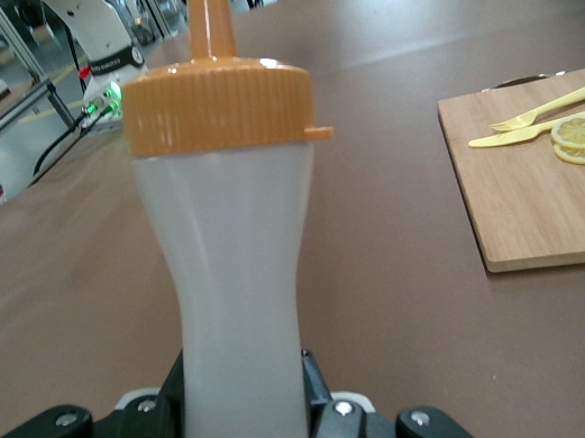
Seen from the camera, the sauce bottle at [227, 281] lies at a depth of 3.9 inches.
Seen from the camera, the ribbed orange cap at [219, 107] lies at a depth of 3.6 inches.
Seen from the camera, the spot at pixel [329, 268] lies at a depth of 19.0 inches.
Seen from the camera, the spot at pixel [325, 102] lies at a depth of 31.4 inches.
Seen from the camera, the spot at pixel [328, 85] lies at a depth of 33.5 inches.
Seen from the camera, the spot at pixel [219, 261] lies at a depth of 3.8 inches.
